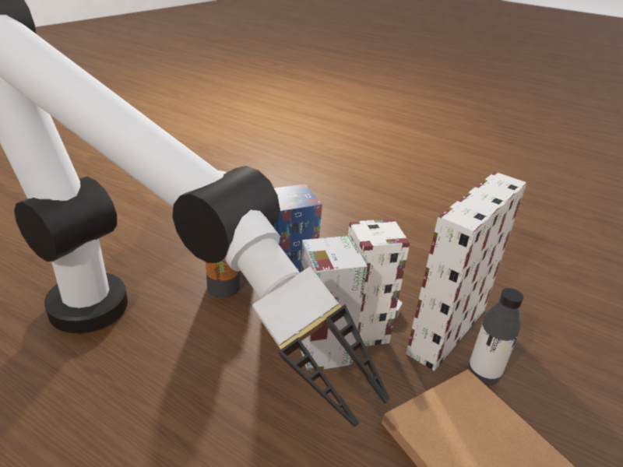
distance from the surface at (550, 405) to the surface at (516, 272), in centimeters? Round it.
33 centimetres.
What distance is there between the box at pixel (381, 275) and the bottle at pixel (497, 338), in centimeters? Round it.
19 centimetres.
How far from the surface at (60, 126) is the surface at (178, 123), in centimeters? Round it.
34 centimetres.
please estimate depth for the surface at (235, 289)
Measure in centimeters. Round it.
91 centimetres.
